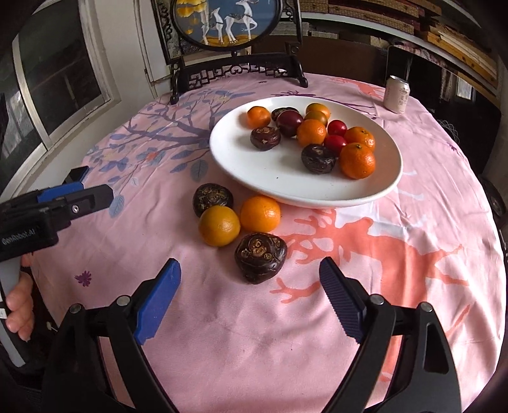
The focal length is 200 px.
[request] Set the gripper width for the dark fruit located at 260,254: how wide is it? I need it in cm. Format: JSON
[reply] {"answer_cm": 4.2}
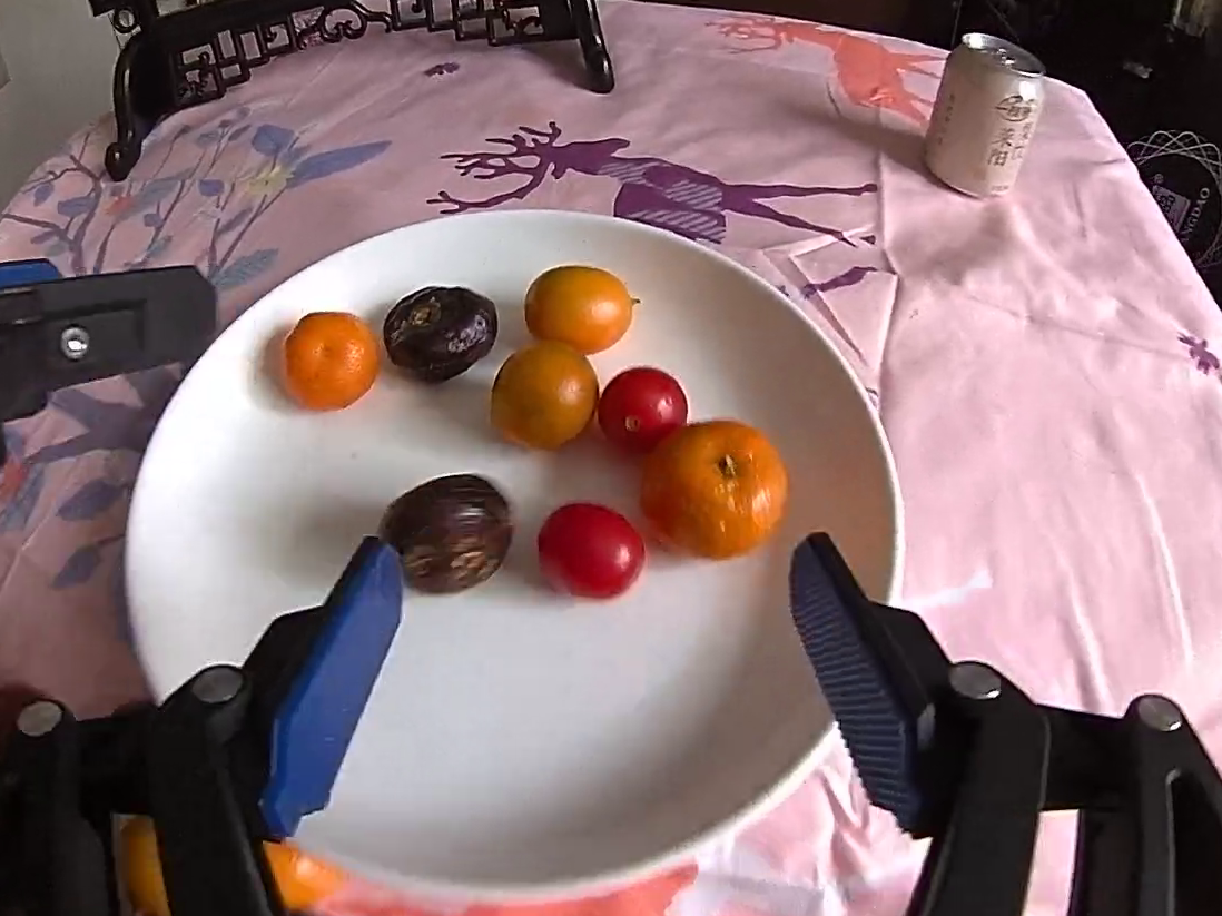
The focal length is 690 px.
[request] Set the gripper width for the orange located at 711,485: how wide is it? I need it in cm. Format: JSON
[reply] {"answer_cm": 4.4}
